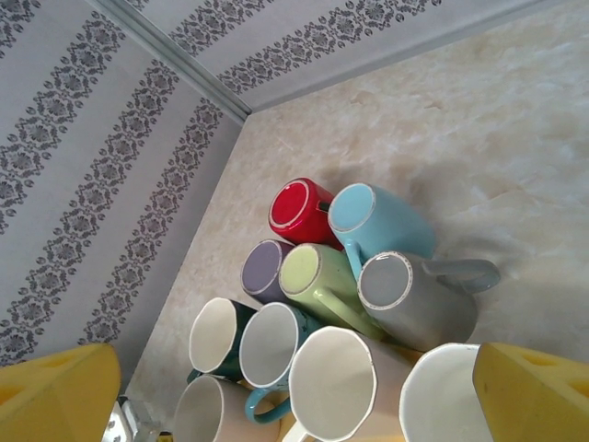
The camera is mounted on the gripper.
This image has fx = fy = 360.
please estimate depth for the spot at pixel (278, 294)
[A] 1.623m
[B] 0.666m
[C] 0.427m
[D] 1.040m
C
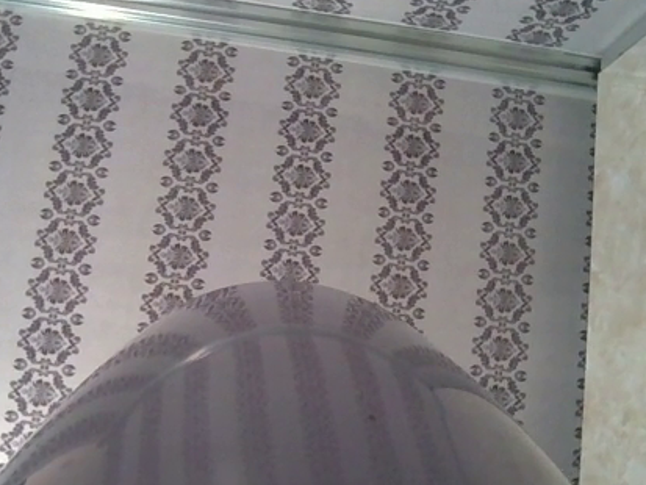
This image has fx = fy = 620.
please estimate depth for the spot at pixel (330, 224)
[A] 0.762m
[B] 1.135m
A
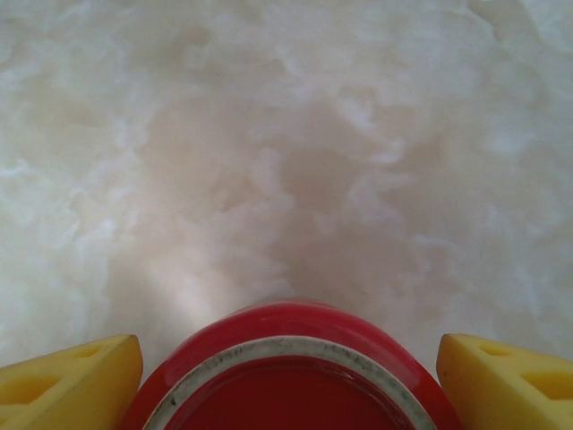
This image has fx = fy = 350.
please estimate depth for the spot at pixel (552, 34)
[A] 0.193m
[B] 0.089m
A
